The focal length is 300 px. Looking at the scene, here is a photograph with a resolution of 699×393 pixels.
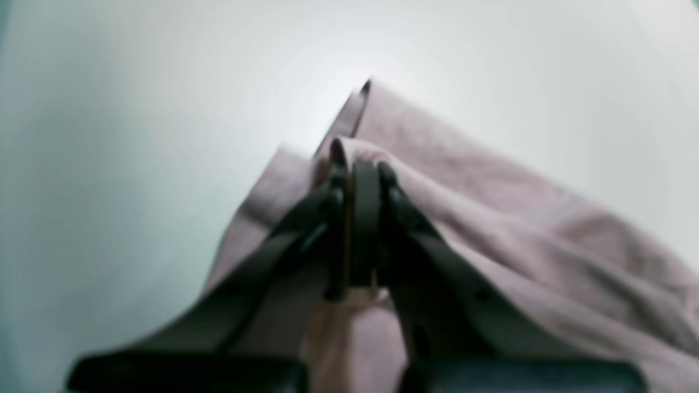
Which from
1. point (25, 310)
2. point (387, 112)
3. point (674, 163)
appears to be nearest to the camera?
point (25, 310)

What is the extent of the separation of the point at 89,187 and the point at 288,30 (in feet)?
0.389

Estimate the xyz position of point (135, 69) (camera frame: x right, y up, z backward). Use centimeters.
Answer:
(-9.9, 5.9, -13.3)

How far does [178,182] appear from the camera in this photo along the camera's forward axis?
0.126 meters

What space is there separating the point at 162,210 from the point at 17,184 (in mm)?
51

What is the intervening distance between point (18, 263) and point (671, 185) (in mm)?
375

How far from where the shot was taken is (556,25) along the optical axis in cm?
22.6

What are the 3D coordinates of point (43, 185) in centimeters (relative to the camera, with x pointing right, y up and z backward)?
(-12.0, 0.5, -11.2)

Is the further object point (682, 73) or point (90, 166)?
point (682, 73)

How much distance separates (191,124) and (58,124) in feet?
0.162

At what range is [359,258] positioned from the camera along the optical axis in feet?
0.332

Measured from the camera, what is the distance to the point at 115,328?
0.348 ft

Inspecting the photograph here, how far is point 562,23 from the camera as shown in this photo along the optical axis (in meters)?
0.229

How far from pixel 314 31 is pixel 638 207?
0.789 ft

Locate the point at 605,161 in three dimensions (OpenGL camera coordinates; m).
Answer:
(0.171, 0.026, -0.201)

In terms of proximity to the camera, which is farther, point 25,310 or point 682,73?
point 682,73

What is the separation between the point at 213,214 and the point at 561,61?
0.254 metres

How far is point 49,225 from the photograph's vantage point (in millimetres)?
109

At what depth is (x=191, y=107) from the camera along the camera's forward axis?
0.135m

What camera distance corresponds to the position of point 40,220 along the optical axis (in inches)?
4.29

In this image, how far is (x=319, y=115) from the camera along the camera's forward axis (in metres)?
0.152

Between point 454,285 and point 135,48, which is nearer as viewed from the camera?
point 454,285

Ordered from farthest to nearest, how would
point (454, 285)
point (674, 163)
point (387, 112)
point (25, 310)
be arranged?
point (674, 163)
point (387, 112)
point (25, 310)
point (454, 285)
